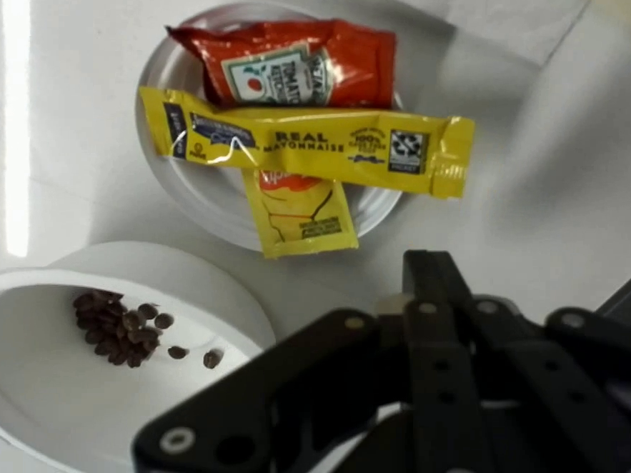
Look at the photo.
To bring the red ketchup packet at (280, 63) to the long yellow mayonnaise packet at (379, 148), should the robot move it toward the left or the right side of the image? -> Right
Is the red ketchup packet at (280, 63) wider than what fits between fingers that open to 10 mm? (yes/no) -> Yes
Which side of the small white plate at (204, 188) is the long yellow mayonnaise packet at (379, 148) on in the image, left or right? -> Right
